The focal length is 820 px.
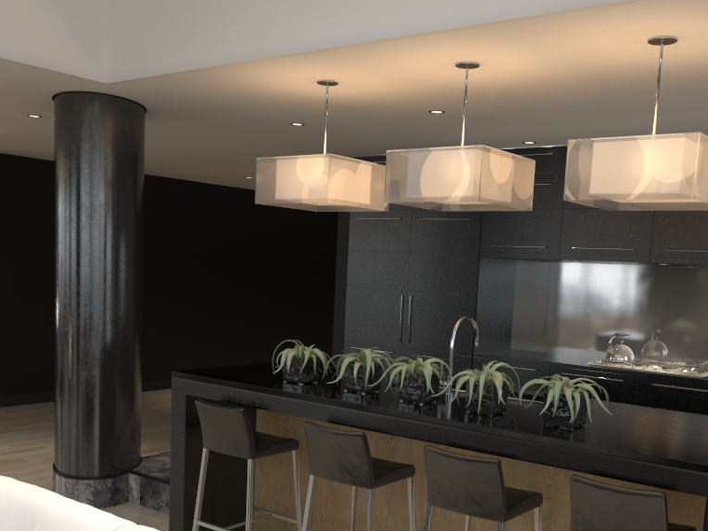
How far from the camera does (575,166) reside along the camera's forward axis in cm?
359

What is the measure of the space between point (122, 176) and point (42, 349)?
179 inches

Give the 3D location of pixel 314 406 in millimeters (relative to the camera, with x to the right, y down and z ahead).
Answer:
(-196, 699, 4052)

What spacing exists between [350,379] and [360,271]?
3596mm

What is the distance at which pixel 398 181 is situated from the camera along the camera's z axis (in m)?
4.15

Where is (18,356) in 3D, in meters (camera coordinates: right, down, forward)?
(-3.74, 1.01, 9.13)

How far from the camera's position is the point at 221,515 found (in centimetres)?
488

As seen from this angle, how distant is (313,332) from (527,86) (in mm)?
8820

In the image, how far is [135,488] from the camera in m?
5.60

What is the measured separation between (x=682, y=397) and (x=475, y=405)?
288cm

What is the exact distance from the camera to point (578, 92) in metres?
4.76

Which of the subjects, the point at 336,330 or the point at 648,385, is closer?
the point at 648,385

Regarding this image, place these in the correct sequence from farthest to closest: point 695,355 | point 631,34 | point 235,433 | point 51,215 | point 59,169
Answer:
1. point 51,215
2. point 695,355
3. point 59,169
4. point 235,433
5. point 631,34

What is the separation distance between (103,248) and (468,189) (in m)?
2.69

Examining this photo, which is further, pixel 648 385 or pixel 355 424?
pixel 648 385

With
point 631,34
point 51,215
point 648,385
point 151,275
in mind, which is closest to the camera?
point 631,34

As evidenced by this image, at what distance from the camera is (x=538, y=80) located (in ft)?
14.8

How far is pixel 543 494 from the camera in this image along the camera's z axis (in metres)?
3.90

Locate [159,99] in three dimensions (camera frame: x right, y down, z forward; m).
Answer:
(-1.27, -1.07, 5.57)

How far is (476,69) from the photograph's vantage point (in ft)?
14.3

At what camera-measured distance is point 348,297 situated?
7.89m

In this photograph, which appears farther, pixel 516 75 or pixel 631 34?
pixel 516 75

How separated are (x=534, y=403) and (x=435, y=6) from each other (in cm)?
209
